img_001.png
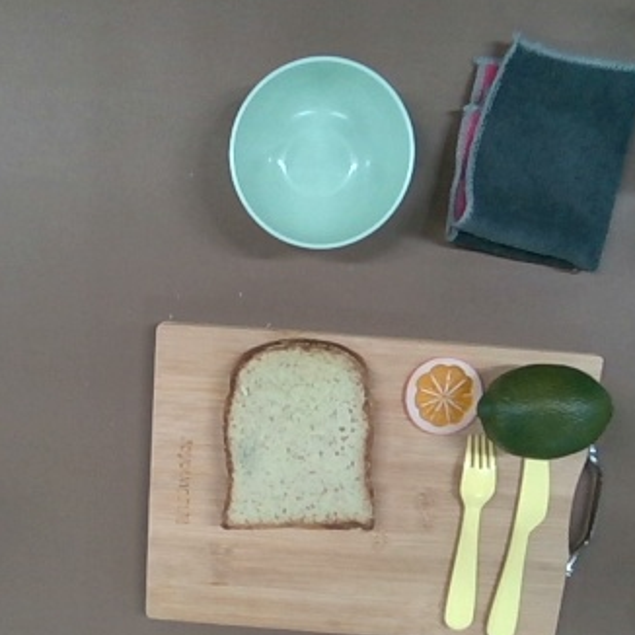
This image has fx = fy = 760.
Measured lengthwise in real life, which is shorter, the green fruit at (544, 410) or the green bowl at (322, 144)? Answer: The green fruit
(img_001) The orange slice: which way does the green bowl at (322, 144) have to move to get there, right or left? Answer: Right
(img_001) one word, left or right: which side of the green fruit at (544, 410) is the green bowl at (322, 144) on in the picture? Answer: Left
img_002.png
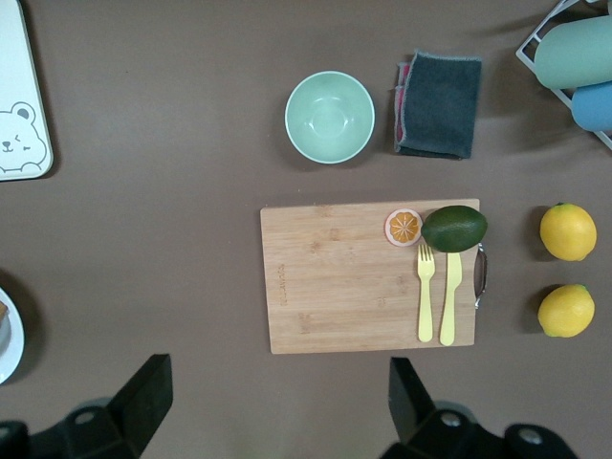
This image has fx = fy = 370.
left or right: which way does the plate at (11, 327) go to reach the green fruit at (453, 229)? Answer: Right
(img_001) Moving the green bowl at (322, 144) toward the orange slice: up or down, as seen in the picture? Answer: Down
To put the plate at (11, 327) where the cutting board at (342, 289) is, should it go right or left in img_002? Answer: Right
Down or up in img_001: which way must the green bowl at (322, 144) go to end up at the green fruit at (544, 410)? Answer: Down
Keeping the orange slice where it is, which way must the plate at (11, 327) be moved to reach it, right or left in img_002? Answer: Right
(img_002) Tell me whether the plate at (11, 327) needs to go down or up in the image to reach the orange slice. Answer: Up
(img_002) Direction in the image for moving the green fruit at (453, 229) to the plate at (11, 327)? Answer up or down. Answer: Down
